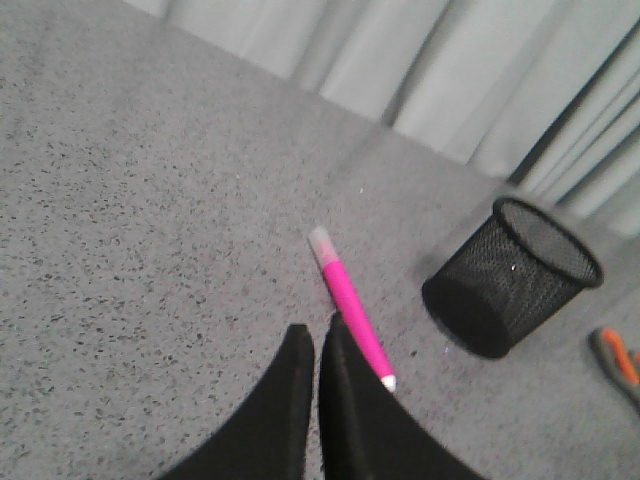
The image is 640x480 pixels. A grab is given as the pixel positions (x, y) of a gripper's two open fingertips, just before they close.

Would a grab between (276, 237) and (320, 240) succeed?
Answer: No

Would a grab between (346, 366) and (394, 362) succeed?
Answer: No

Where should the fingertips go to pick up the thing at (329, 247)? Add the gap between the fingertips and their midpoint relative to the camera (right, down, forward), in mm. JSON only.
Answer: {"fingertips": [[313, 297], [366, 307]], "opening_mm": 43, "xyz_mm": [14, 55, 332]}

